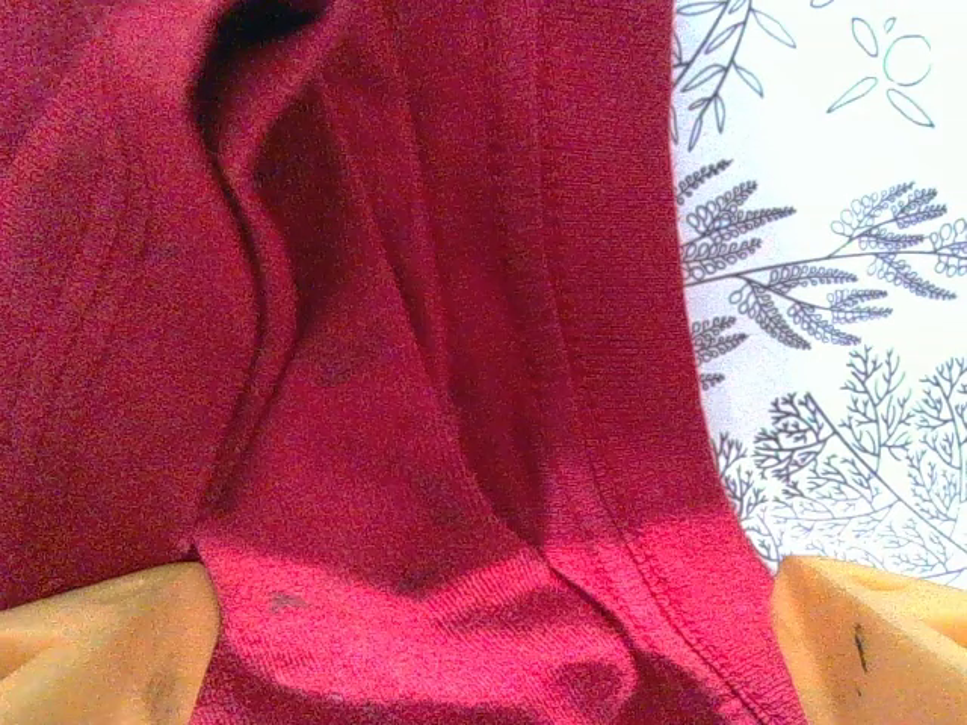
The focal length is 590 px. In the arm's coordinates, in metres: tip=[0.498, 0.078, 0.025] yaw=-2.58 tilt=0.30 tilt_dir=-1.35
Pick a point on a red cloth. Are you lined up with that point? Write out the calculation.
Red cloth: pixel (343, 325)
Where the gripper would land: (491, 569)
Gap right in the picture: about -0.022 m
Gap up in the picture: about 0.042 m
Picture right, in the arm's axes = (cos(yaw), sin(yaw)) = (cos(-2.58), sin(-2.58)) = (-0.846, -0.533)
Picture up, in the arm's axes = (-sin(yaw), cos(yaw)) = (0.533, -0.846)
Move = gap right * picture right + gap up * picture up = -0.022 * (-0.846, -0.533) + 0.042 * (0.533, -0.846) = (0.041, -0.024) m
New position = tip + move = (0.498, 0.078) + (0.041, -0.024) = (0.539, 0.054) m
Distance to move = sqrt(0.041^2 + (-0.024)^2) = 0.048 m
Lined up (within 0.02 m)? 0.048 >= 0.02, so no
